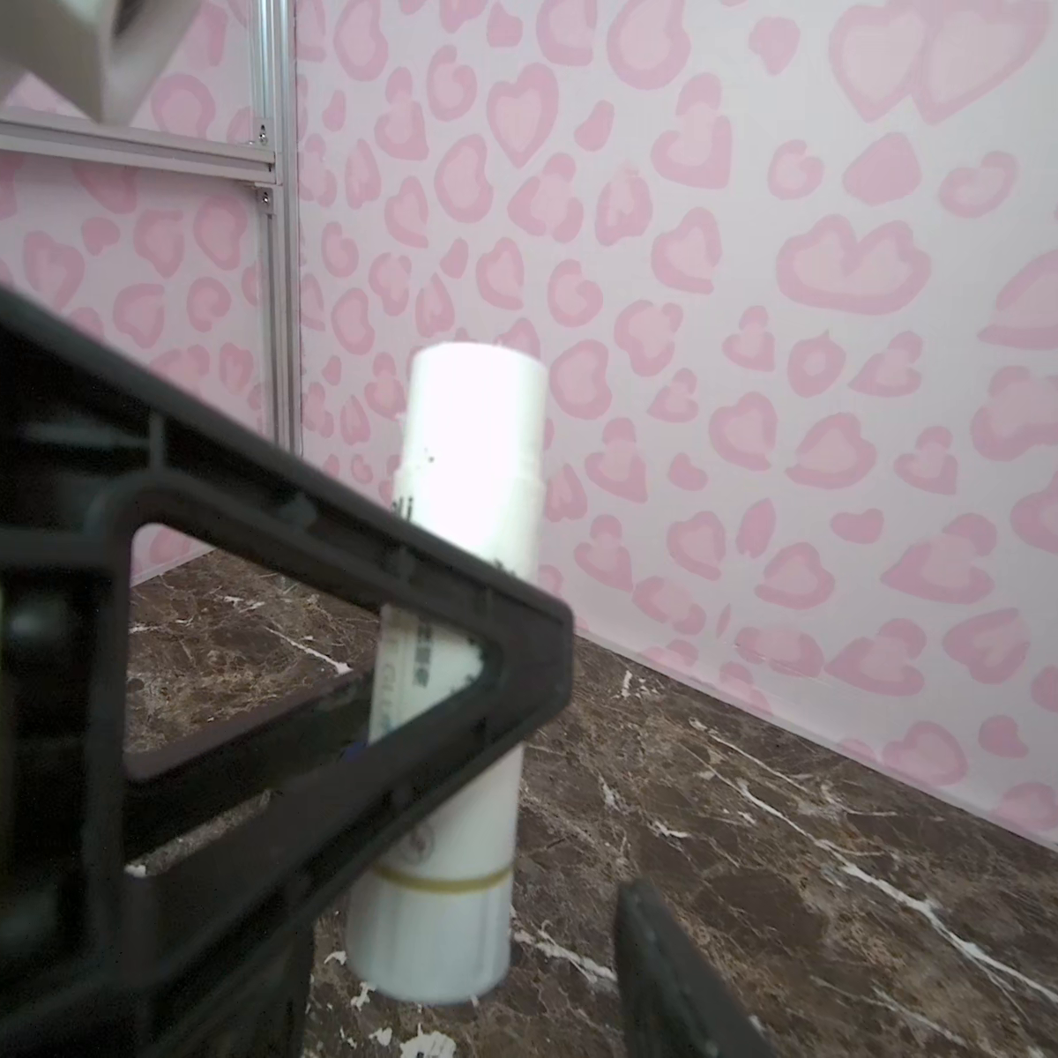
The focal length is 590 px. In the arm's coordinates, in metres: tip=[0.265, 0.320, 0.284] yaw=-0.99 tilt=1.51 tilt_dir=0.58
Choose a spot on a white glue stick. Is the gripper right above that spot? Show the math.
White glue stick: at (434, 897)
Going straight down, the gripper lands at: (455, 869)
Error right in the picture ≈ -0.003 m
Error up in the picture ≈ -0.009 m
Picture right, in the arm's axes = (cos(yaw), sin(yaw)) = (cos(-0.99), sin(-0.99)) = (0.549, -0.836)
Picture up, in the arm's axes = (-sin(yaw), cos(yaw)) = (0.836, 0.549)
Move = error right * picture right + error up * picture up = -0.003 * (0.549, -0.836) + (-0.009) * (0.836, 0.549) = (-0.009, -0.002) m
Goal = tip + move = (0.265, 0.320) + (-0.009, -0.002) = (0.256, 0.318) m
Distance to move = sqrt((-0.009)^2 + (-0.002)^2) = 0.009 m
Lined up (within 0.02 m)? 0.009 < 0.02, so yes
